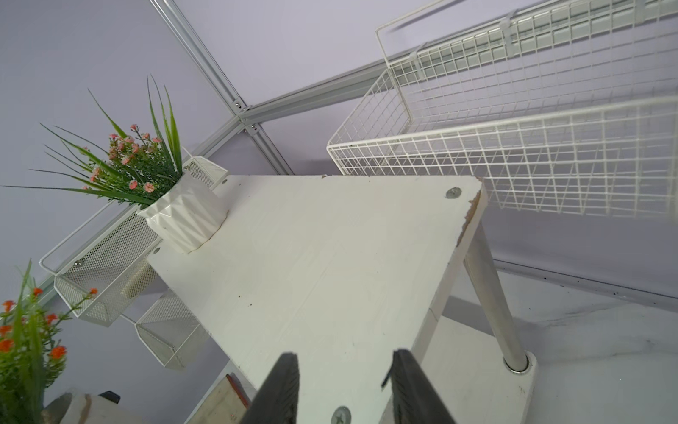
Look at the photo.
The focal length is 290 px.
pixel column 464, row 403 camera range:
371 mm
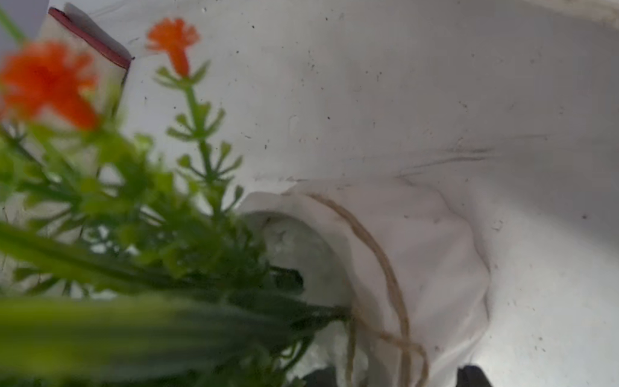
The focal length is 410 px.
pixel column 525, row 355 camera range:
153 mm
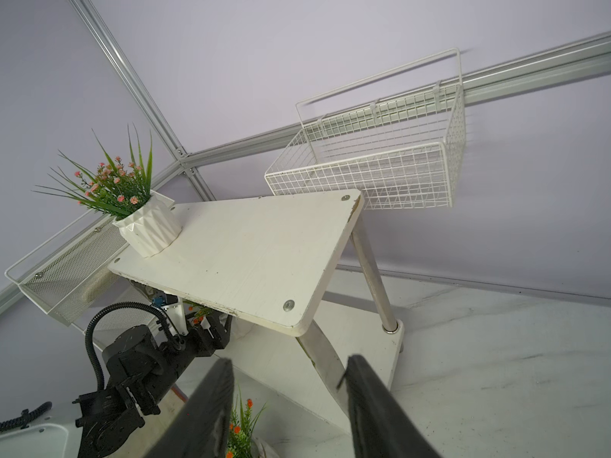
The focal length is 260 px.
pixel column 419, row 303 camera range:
589 mm
